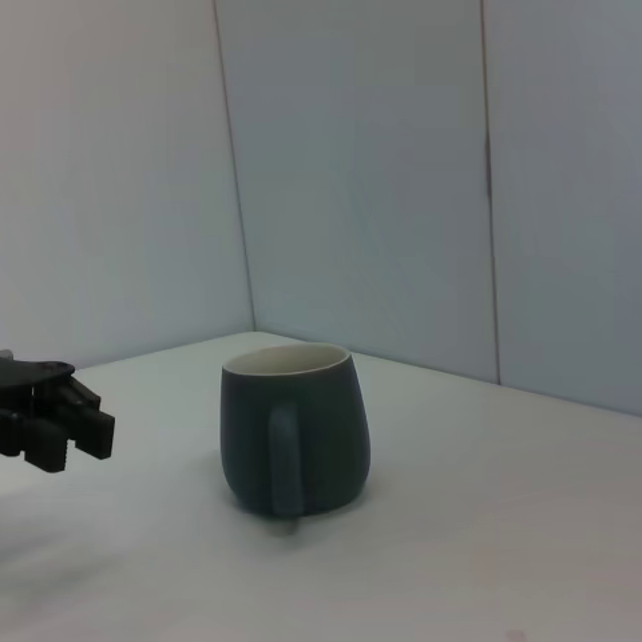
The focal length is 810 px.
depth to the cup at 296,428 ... 0.464 meters.
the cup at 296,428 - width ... 0.091 meters.
